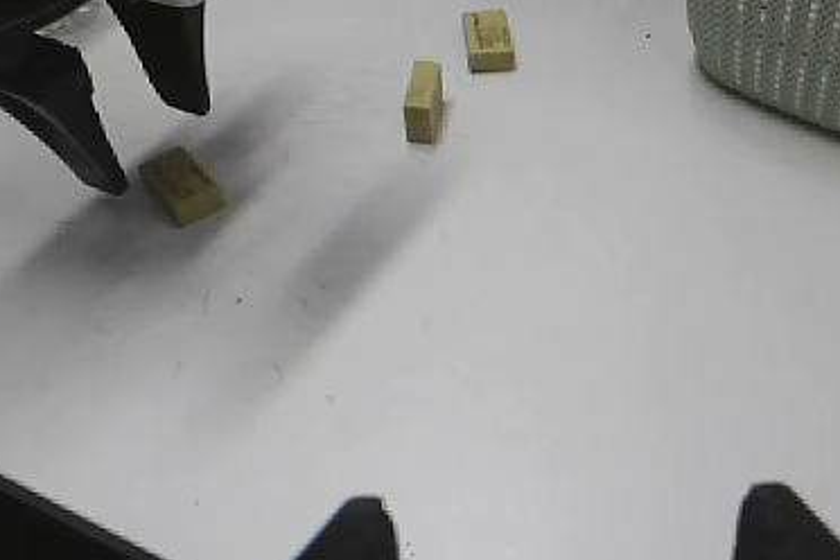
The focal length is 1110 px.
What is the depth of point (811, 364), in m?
0.421
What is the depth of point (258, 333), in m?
0.420
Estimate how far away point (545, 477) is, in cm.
38.5
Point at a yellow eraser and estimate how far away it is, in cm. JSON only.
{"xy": [491, 35], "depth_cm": 52.3}
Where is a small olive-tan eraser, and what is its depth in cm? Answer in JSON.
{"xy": [425, 91], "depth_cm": 48.1}
